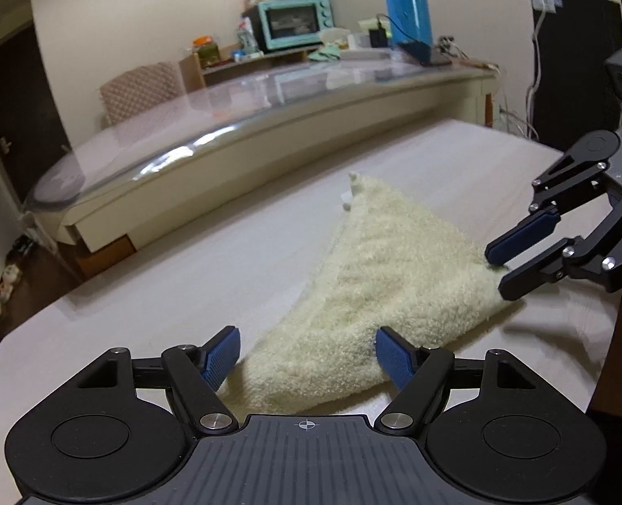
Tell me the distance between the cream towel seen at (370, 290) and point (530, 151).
I get 383mm.
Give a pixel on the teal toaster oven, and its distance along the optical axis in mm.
(293, 21), 1346mm
